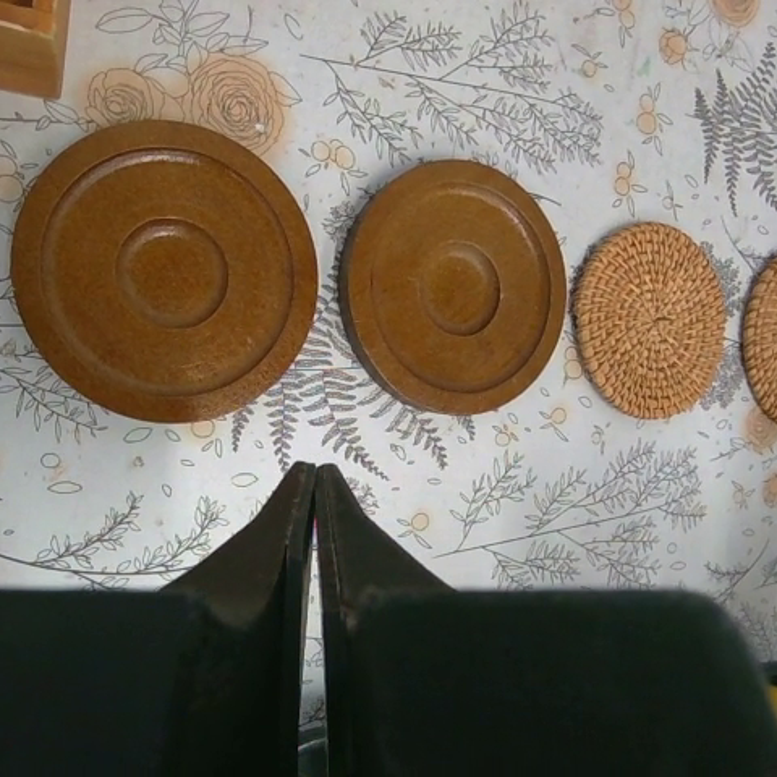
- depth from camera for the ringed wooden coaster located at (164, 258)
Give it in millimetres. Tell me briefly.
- 229 mm.
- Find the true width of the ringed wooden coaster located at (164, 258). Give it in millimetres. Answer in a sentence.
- I'd say 107 mm.
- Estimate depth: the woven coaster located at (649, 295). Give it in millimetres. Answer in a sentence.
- It's about 314 mm away.
